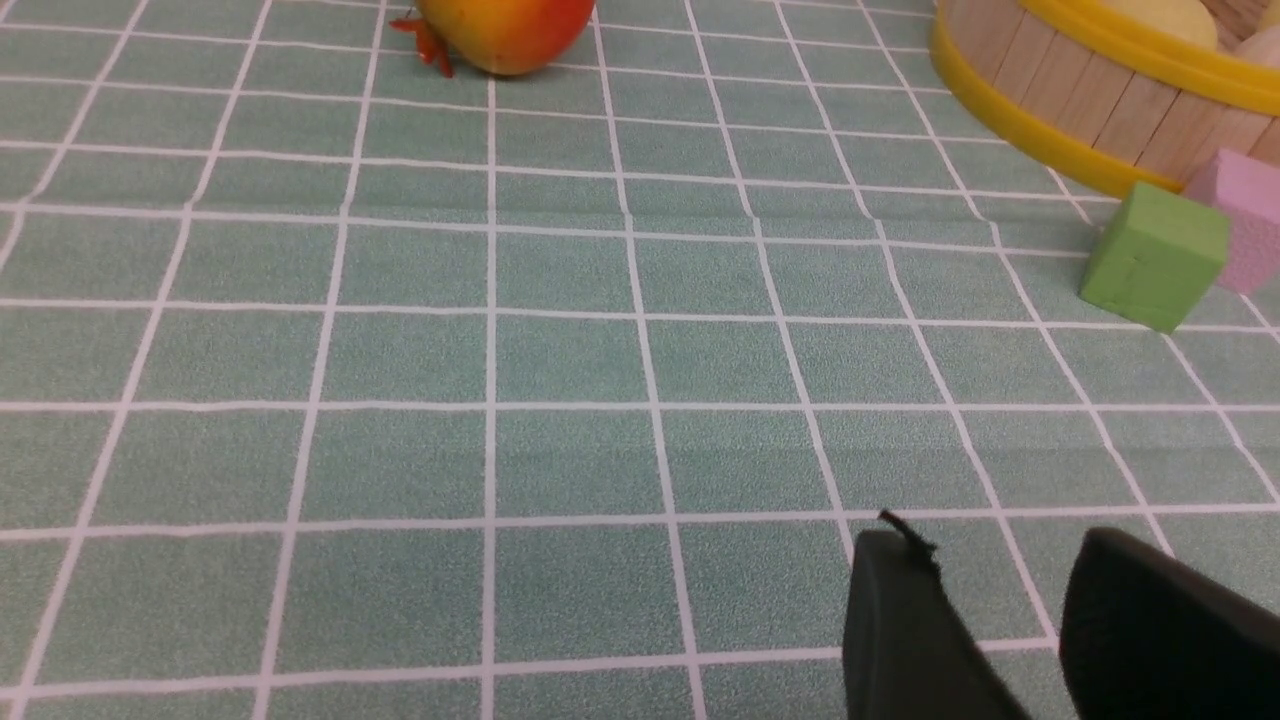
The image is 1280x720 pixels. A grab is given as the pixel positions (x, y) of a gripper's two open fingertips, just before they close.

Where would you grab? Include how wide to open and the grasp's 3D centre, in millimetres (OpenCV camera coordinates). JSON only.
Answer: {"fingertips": [[1059, 246], [1215, 308]], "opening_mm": 56, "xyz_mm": [177, -34, 327]}

